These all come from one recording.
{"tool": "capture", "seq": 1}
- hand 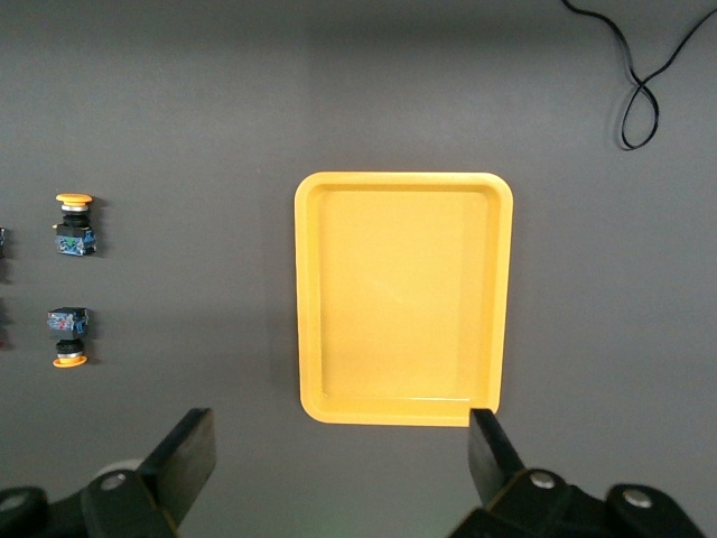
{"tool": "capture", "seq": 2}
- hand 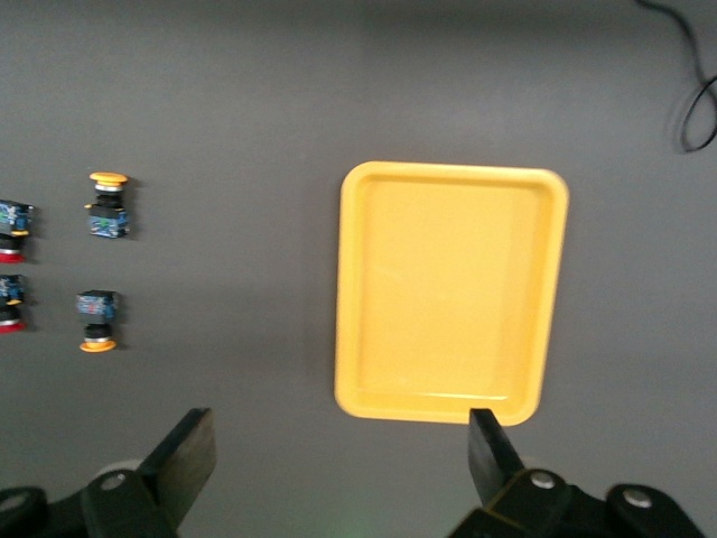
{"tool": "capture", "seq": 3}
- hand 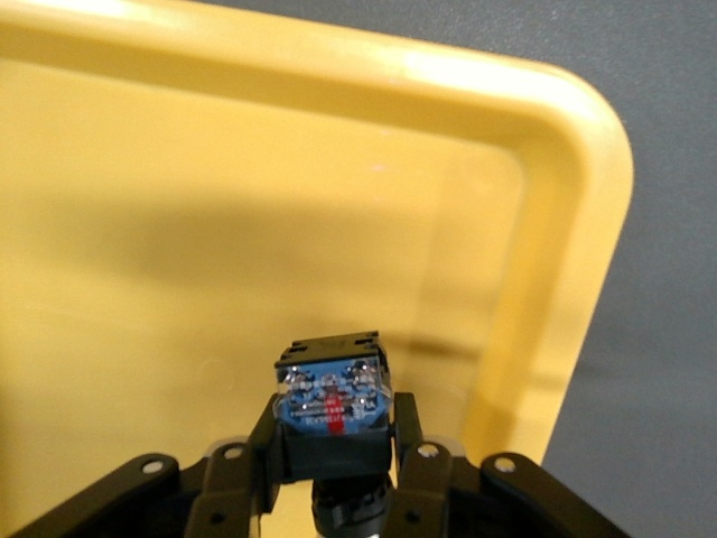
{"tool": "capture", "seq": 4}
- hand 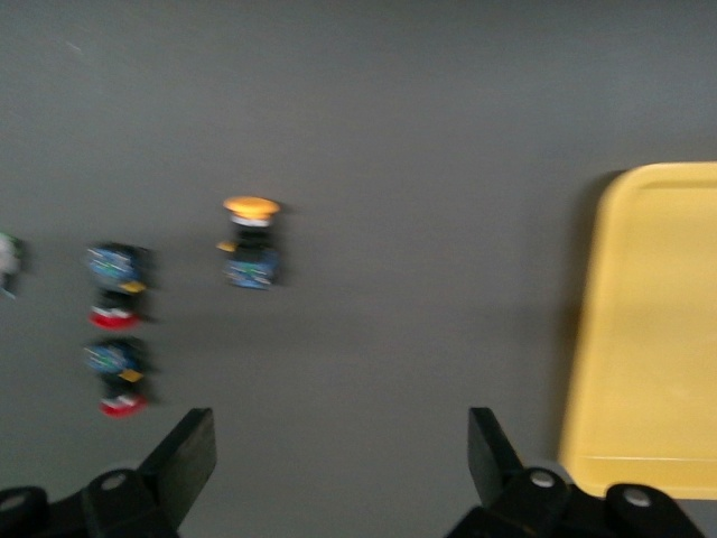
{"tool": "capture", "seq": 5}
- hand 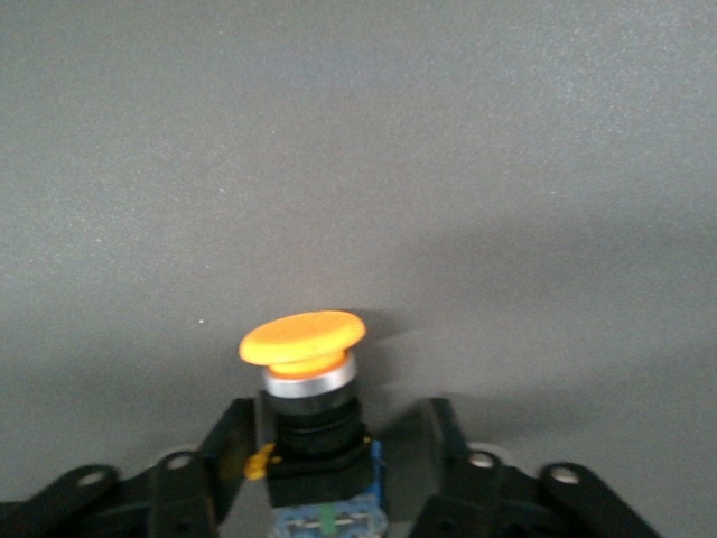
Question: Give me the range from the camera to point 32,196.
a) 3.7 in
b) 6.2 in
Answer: b

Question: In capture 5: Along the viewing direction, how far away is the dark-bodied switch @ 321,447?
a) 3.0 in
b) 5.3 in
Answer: b

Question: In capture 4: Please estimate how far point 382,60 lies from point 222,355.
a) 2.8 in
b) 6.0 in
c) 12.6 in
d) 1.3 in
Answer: c

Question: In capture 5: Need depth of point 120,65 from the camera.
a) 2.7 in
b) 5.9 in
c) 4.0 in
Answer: b

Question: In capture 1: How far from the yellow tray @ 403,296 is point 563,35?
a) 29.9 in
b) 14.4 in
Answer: b

